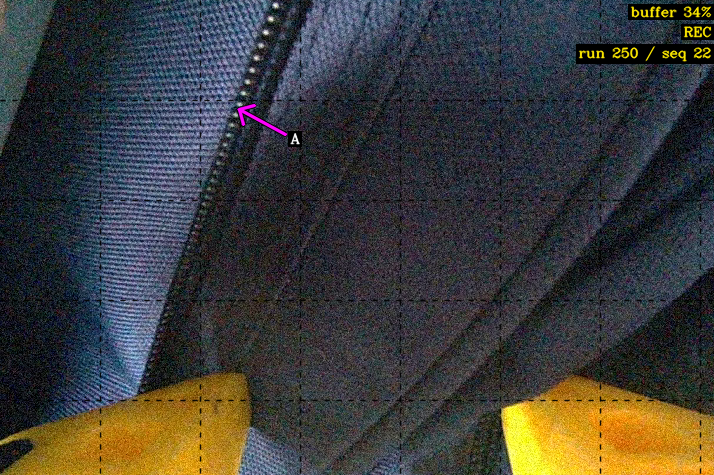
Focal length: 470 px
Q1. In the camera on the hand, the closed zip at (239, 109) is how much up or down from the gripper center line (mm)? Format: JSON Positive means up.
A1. {"up_mm": 55}

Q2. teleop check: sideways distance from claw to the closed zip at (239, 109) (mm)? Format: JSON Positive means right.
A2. {"right_mm": -22}

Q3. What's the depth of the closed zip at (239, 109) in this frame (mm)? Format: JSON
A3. {"result_mm": 75}

